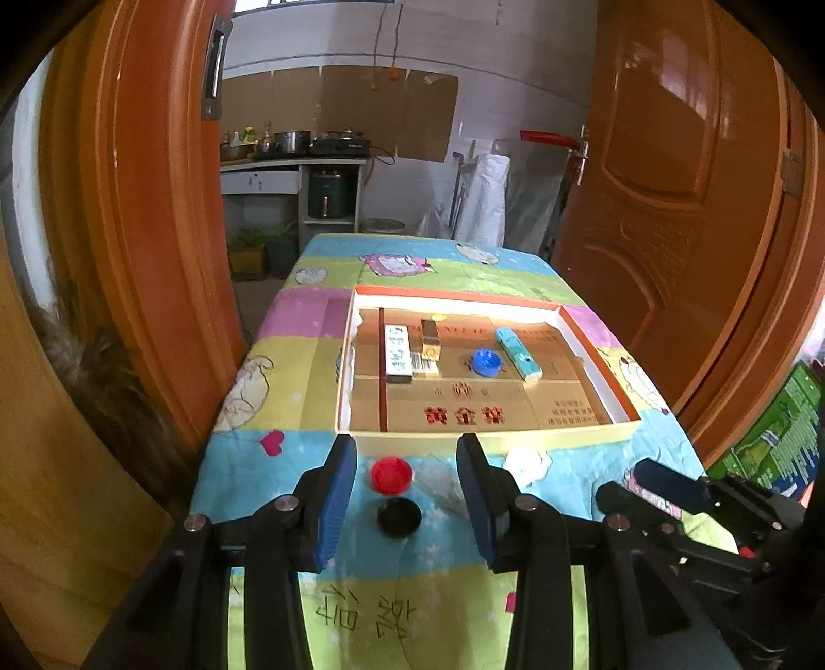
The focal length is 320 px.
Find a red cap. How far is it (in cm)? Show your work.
Location: (392, 474)
Opposite edges: (370, 475), (413, 475)
Span in pixels = 413 - 370 = 43 px
Real span ≈ 3.1 cm
Distance = focal length * real span / span in pixels = 320 * 3.1 / 43 = 23.1 cm
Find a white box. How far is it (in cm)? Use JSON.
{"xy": [397, 352], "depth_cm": 31.9}
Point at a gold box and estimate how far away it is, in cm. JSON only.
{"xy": [429, 340], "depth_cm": 32.6}
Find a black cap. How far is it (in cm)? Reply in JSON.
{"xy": [398, 517], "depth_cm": 19.5}
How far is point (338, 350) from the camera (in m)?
0.337
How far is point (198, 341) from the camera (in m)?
0.221
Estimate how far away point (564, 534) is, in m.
0.062
